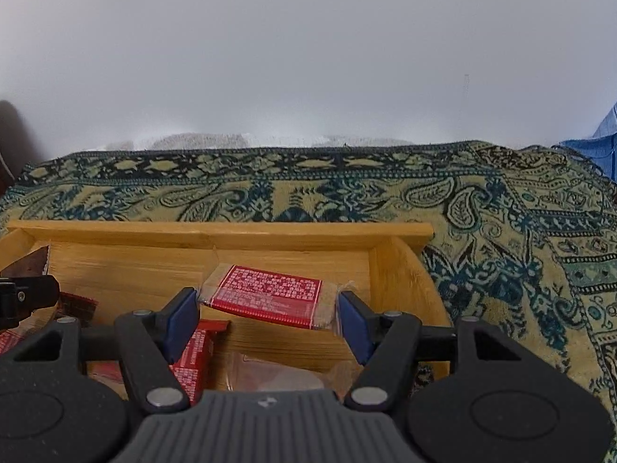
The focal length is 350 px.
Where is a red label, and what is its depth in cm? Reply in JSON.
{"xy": [268, 295], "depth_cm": 14.7}
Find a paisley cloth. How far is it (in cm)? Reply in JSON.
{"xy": [532, 241], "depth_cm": 22.1}
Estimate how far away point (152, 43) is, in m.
0.377
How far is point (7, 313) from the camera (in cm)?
12.5
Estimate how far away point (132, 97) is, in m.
0.429
